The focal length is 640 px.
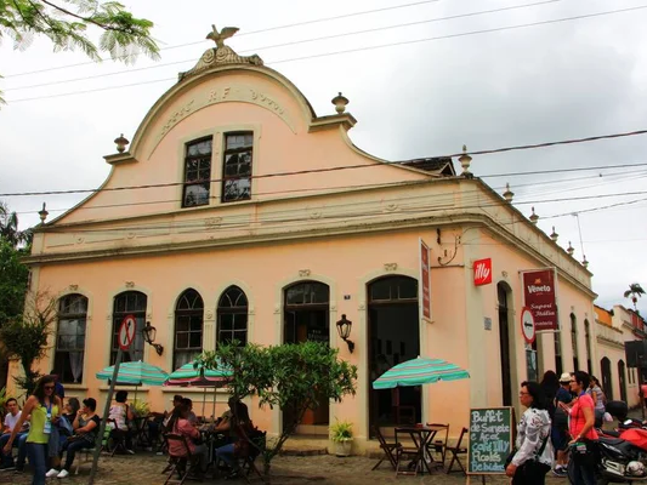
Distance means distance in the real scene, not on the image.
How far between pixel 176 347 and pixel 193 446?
613cm

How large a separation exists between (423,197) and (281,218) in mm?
3628

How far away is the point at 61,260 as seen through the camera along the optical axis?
18.8m

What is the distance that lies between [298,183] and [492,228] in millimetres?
4778

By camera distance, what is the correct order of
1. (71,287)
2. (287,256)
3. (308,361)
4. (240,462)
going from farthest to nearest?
(71,287), (287,256), (240,462), (308,361)

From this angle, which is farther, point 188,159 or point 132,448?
point 188,159

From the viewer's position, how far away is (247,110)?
17.0 meters

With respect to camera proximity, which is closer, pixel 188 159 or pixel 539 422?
pixel 539 422

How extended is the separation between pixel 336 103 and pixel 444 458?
853 centimetres

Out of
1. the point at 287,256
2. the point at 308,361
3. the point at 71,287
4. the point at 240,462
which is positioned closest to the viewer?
the point at 308,361

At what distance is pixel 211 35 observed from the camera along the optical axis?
17868 mm

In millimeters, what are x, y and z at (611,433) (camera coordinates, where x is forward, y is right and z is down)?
(9775, 4412, 2932)

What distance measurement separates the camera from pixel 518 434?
22.5 ft

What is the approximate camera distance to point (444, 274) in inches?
538

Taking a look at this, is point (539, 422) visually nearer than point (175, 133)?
Yes

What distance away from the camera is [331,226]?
49.1 ft

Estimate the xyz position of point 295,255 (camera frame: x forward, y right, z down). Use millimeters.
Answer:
(15361, -668, 305)

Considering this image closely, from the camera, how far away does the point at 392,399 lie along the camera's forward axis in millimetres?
16105

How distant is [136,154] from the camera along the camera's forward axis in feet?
60.8

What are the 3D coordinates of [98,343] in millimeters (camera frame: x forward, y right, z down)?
(17546, -6121, 2762)

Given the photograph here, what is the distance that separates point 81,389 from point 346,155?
9.50m

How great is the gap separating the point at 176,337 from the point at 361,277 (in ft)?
17.5

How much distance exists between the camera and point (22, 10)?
22.3 feet
